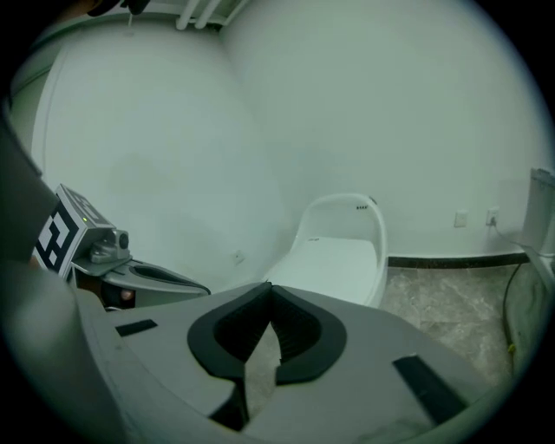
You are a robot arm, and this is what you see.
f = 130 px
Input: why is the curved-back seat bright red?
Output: it's not red, it's white.
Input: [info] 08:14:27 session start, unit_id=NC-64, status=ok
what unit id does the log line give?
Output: the unit id is NC-64.
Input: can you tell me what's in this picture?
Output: it's a fisheye view past a gripper's dark fingers, showing a white chair-like object with a rounded back in a pale-walled room, plus a box with a black and white marker on the left.
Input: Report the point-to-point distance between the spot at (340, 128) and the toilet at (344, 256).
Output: 64.4 cm.
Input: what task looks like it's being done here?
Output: it's not clear, since the gripper doesn't seem to be holding or handling anything.
